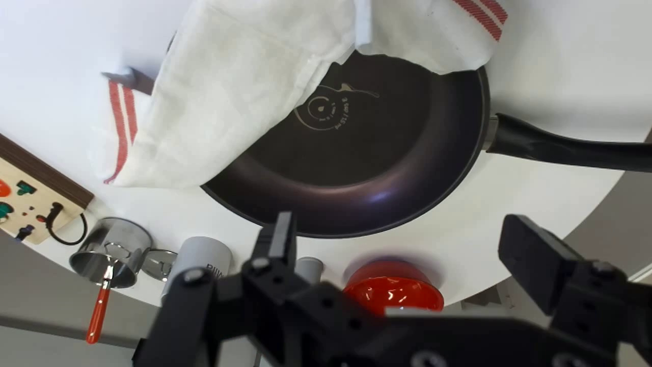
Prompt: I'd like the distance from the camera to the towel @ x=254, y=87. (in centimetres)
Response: 36.0 centimetres, roughly.

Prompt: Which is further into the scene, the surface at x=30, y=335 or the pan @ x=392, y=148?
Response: The surface at x=30, y=335 sits farther back.

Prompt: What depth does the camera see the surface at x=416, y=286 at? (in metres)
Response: Roughly 0.563 metres.

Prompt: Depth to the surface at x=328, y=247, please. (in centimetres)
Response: It's 57.8 centimetres away.

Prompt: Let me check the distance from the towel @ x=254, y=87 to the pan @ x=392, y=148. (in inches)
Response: Estimated: 6.7 inches.

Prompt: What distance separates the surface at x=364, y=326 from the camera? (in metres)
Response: 0.084 metres.

